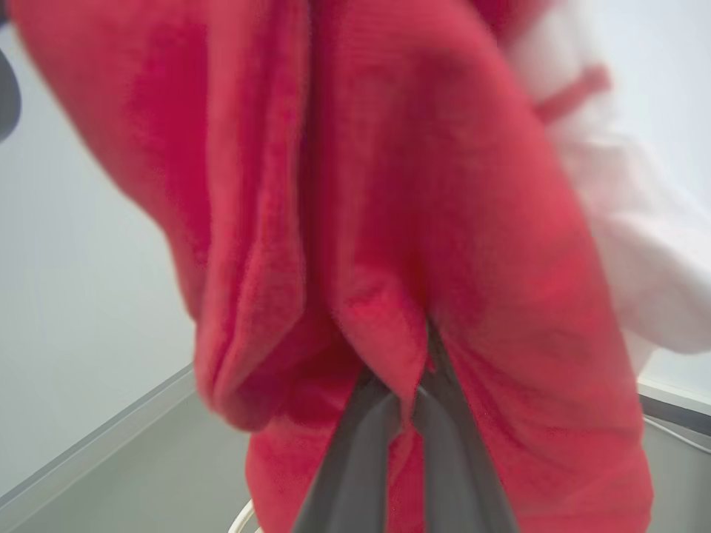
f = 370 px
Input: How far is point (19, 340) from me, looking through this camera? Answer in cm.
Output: approximately 59.8 cm
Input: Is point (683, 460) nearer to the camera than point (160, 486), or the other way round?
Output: point (683, 460)
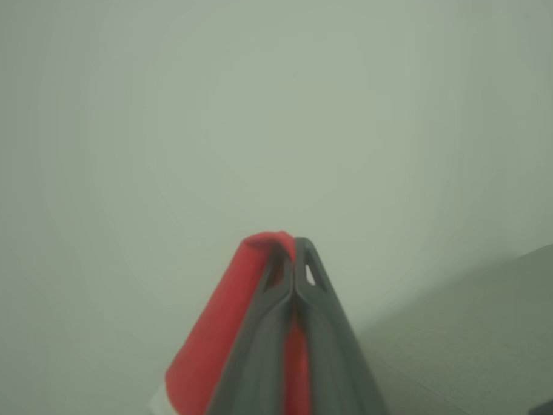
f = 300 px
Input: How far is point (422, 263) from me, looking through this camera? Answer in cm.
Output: approximately 79.4 cm
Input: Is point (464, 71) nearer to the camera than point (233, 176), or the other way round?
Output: point (233, 176)
